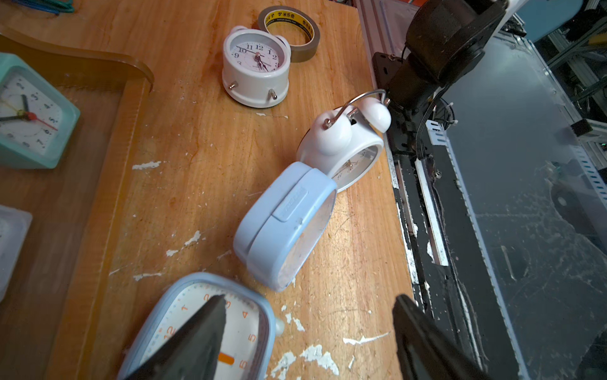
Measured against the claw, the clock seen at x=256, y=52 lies left.
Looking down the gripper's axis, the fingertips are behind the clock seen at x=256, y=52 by 245 mm.
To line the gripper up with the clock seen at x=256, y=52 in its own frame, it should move 63 mm left and 105 mm up.
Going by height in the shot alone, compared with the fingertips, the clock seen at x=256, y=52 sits higher.
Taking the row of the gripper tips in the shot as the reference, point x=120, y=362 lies below it.
